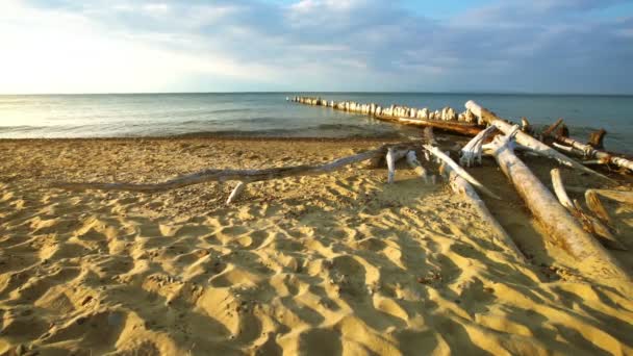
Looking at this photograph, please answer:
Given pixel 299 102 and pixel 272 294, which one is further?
pixel 299 102

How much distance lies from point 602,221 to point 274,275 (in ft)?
15.2

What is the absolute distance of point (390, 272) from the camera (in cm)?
304

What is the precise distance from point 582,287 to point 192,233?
423 cm

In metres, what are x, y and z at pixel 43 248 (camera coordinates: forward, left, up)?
(3.51, 3.17, -0.81)

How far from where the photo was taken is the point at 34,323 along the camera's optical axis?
232 centimetres

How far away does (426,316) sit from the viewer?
2398 millimetres

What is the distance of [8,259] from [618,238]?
7091mm

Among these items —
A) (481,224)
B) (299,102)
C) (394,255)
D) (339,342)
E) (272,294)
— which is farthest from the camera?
(299,102)

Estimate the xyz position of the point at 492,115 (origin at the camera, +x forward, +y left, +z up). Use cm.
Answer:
(1046, -610, 218)

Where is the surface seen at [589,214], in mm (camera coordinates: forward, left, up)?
(4395, -3968, -537)

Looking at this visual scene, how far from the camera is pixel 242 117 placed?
79.0ft

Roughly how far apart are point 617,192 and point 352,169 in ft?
14.9

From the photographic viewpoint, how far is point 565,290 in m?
2.74

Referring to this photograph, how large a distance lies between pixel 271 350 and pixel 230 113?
2720 centimetres

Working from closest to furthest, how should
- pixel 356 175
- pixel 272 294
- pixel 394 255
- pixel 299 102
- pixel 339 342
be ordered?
pixel 339 342 < pixel 272 294 < pixel 394 255 < pixel 356 175 < pixel 299 102

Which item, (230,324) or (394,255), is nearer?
(230,324)

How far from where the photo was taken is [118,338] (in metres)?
2.18

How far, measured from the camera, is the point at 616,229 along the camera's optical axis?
13.3 ft

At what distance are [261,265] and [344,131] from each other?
1356cm

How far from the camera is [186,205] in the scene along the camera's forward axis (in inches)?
193

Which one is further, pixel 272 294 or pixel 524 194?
pixel 524 194

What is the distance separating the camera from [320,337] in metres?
2.22
